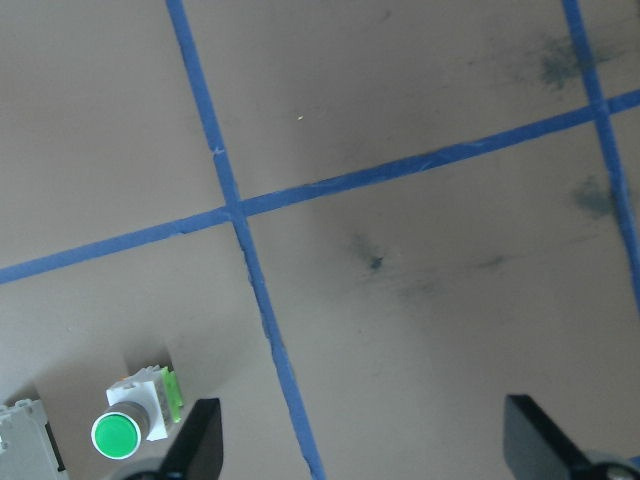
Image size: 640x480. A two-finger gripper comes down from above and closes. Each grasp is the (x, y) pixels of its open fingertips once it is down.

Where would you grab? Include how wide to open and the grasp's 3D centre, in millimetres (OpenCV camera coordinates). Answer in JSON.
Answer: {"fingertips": [[86, 406], [200, 411]], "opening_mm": 70, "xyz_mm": [-112, 105, 282]}

